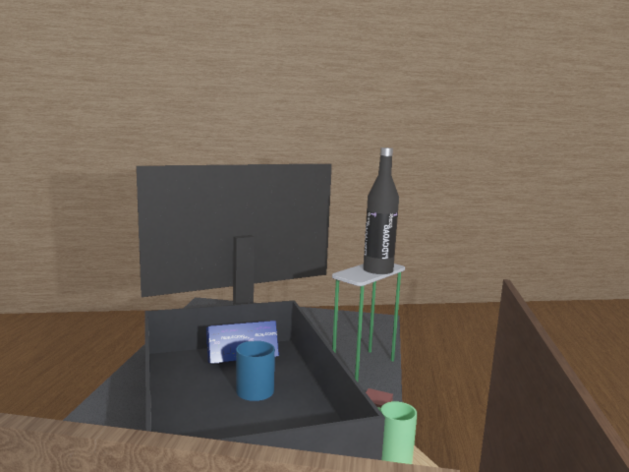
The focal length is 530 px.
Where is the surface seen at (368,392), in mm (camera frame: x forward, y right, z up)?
(1142, 115, -337)

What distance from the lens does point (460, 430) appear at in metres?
2.515

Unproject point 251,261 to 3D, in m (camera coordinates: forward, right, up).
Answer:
(1.538, -0.183, -0.072)

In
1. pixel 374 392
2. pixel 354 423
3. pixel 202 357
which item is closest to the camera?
pixel 354 423

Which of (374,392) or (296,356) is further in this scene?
(296,356)

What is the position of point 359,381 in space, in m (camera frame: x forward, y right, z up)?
(1.303, 0.110, -0.355)

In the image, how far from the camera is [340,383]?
1127 millimetres

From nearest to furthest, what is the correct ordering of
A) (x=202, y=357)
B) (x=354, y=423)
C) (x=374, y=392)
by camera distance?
(x=354, y=423) → (x=374, y=392) → (x=202, y=357)

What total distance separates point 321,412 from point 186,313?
1.522ft

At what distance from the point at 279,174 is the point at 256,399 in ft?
2.141

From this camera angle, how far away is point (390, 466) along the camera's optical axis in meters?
0.455

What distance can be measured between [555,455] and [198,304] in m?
1.129

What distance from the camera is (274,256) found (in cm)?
160.0

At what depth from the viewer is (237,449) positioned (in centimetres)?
46.9

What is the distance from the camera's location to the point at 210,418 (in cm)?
111.6

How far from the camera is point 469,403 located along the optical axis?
2.751 meters

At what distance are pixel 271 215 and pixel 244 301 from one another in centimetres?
26.3

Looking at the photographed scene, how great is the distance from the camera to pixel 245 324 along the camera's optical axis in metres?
1.346

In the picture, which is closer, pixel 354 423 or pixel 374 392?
pixel 354 423

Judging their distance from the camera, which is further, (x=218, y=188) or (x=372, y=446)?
(x=218, y=188)

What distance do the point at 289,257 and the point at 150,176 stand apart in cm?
47.8

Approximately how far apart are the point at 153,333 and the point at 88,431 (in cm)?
92.4

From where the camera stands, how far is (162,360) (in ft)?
4.460
